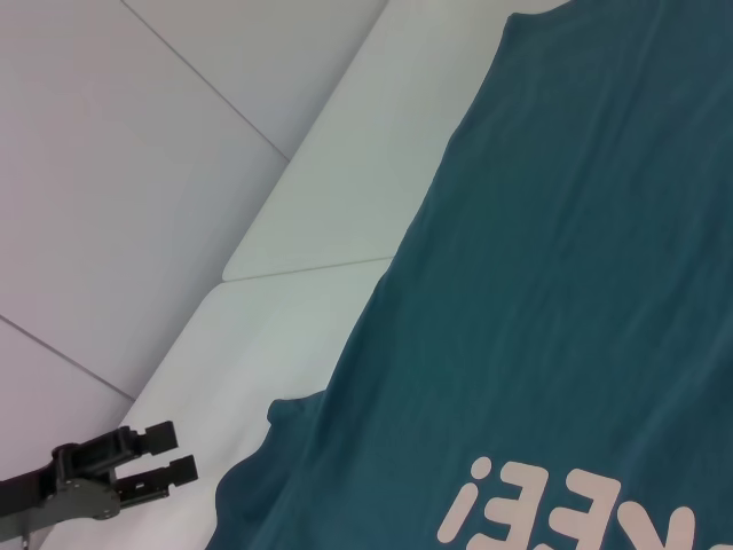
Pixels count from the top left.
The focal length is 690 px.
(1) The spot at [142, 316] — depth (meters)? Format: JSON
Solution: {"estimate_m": 0.846}
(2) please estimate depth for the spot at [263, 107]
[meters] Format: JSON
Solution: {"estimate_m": 0.948}
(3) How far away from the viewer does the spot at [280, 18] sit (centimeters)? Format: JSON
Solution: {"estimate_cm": 96.1}
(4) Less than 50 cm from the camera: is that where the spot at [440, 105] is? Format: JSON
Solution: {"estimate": false}
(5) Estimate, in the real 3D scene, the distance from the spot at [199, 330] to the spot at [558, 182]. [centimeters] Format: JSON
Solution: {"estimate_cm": 46.3}
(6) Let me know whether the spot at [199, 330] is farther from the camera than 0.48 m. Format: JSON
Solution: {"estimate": true}
